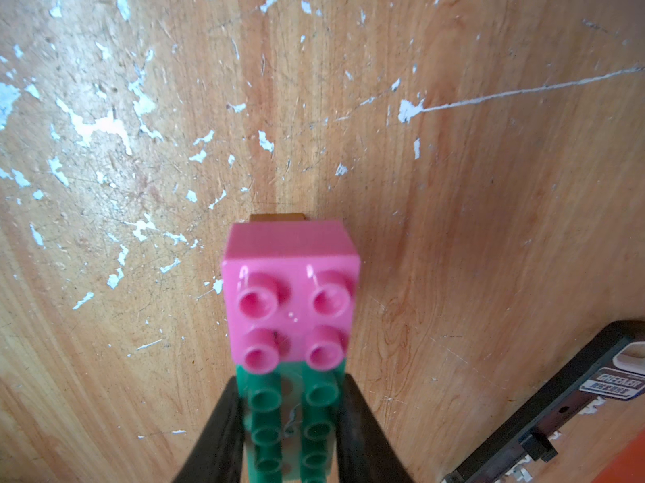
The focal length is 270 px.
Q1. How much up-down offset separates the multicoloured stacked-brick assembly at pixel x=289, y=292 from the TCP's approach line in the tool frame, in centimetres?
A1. Up by 4.8 cm.

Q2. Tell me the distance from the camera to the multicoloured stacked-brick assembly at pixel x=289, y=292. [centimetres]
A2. 6.4 cm.

